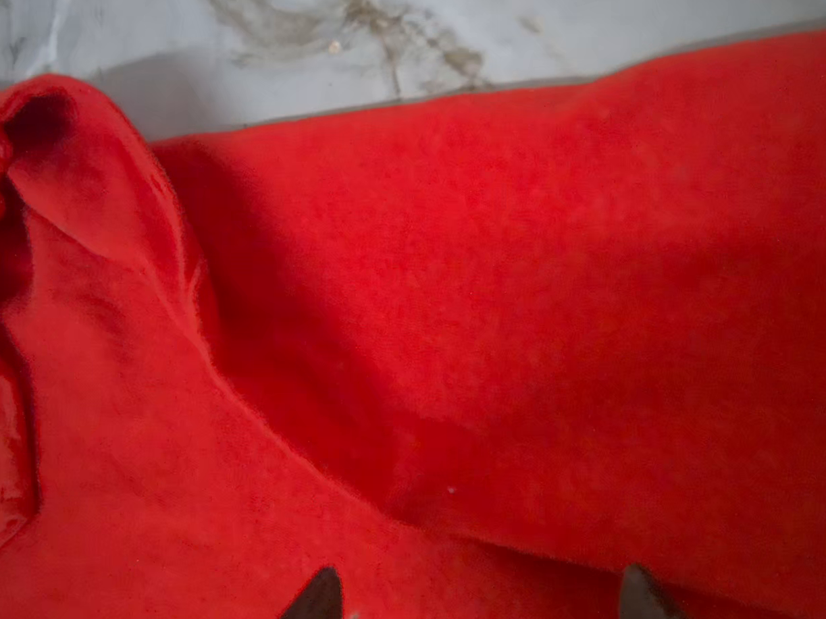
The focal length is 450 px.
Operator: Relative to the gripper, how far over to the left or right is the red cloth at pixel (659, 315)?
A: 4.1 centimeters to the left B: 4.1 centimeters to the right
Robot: B
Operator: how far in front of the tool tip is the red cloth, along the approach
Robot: 3.0 centimeters
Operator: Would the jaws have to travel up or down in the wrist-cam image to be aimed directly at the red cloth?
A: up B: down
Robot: A
